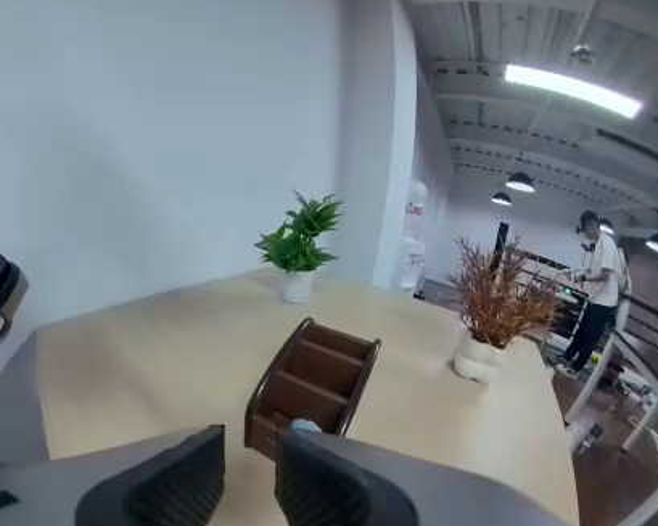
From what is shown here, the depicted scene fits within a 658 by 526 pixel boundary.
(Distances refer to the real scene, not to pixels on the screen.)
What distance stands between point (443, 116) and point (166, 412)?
3.93 m

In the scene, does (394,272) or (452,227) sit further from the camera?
(452,227)

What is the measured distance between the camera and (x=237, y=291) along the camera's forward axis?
0.65 m

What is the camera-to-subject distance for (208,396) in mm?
271

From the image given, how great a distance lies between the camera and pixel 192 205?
627 mm

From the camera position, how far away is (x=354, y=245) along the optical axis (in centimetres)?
131.7

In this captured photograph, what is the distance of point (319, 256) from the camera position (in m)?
0.60

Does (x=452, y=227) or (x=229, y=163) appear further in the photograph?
(x=452, y=227)

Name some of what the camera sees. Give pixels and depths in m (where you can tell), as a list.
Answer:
- potted plant [296,251]: 0.580 m
- knife [303,423]

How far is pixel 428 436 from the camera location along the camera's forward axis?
0.27 meters

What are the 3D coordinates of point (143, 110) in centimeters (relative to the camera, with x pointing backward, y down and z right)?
(-45.8, -41.1, -42.4)

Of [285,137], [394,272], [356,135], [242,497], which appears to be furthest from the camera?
[394,272]

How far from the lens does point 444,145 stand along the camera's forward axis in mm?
3429

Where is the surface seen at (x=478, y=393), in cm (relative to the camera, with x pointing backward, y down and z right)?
(-37.6, 20.9, 27.2)

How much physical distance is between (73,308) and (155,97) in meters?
0.58

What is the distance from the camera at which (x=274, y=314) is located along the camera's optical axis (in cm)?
54.8

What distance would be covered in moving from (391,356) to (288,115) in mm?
880

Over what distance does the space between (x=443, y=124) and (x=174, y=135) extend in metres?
3.69
